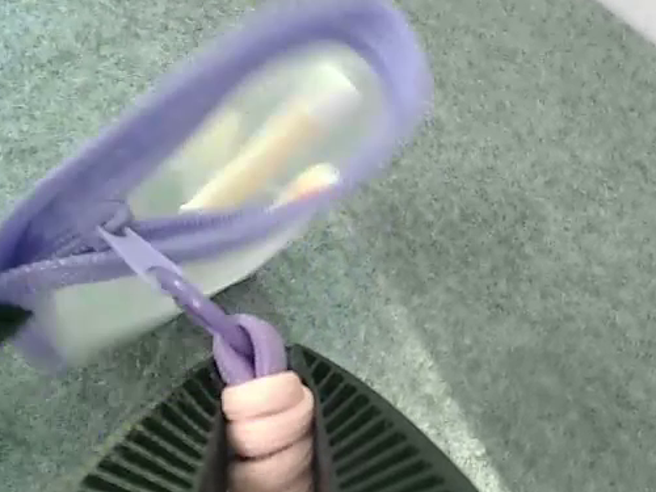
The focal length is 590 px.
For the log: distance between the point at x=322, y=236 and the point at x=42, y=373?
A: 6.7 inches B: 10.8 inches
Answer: A: 6.7 inches
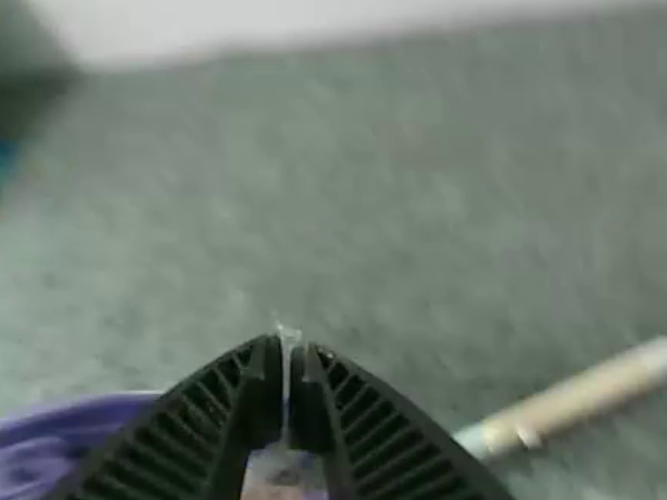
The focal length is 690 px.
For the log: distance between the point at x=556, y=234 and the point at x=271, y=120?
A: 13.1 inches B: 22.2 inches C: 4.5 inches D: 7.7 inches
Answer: D: 7.7 inches
